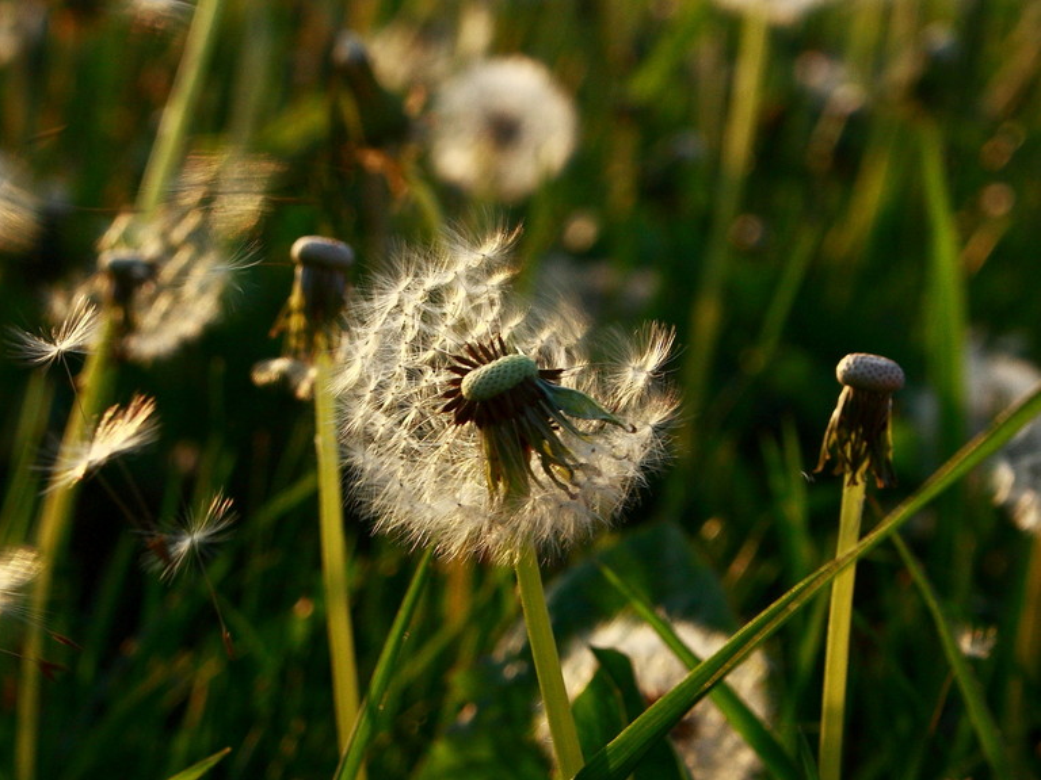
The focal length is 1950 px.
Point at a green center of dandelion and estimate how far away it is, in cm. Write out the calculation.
Location: (519, 416)
Edges: (462, 348), (574, 496)
Size in the image = √((574 - 462)² + (496 - 348)²) = 186 px
Real size ≈ 2.3 cm
Distance from the camera = focal length · real size / size in the image = 1950 · 2.3 / 186 = 24.1 cm
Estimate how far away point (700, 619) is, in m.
0.352
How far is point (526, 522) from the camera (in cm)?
24.4
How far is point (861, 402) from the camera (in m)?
0.252
